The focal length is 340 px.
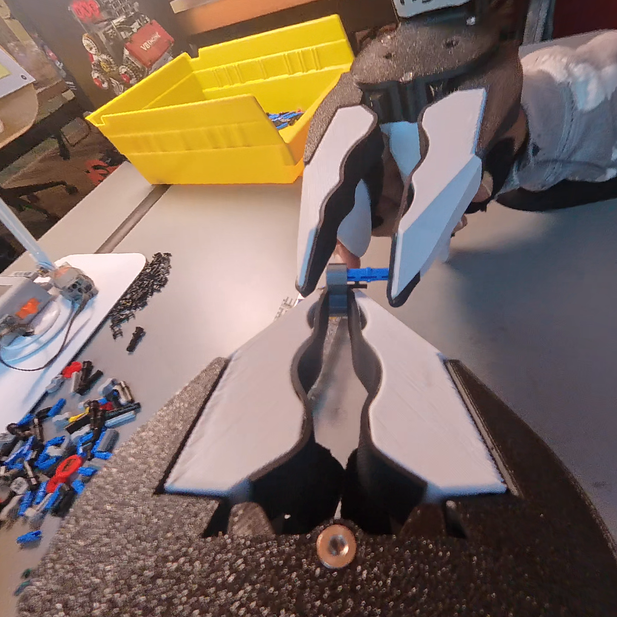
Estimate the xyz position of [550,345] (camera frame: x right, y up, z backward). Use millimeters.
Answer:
(151, -24, -197)

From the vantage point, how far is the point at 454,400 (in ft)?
0.26

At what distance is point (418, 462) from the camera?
6.5cm

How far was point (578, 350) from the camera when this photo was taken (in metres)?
0.19

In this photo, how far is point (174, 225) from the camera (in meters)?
0.46

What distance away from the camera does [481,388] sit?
82 mm

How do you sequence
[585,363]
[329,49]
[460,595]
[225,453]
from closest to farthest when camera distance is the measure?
[460,595] → [225,453] → [585,363] → [329,49]

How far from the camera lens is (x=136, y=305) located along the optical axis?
36.5 centimetres

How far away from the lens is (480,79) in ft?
0.49

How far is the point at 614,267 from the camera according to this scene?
0.22 meters

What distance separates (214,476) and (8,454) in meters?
0.32

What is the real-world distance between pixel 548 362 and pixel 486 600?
19.3cm

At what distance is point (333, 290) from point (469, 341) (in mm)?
135

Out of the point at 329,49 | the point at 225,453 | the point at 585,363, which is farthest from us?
the point at 329,49

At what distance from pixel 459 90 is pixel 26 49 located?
7.520ft

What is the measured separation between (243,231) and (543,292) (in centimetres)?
29.9

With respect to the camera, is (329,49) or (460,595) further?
(329,49)

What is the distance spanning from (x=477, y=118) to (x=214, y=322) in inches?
9.78

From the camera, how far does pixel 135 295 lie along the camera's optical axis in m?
0.38

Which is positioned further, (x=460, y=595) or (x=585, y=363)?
(x=585, y=363)

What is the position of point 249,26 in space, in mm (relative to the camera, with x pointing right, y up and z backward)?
(-90, 458, -608)

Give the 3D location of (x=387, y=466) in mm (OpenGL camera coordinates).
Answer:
(16, -32, -65)

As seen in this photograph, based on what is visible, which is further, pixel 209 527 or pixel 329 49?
pixel 329 49
